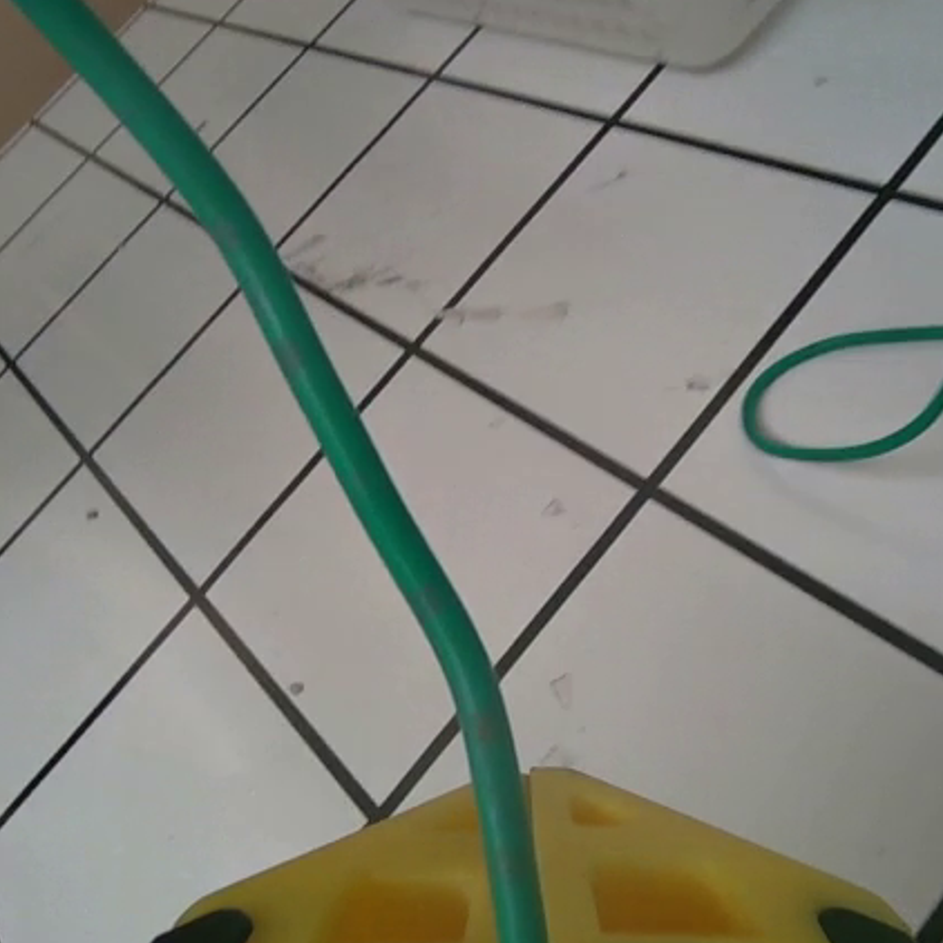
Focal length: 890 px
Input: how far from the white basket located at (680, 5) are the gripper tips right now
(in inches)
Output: approx. 9.4in
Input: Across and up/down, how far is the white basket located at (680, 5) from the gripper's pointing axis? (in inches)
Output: right: 1.8in; up: 3.4in
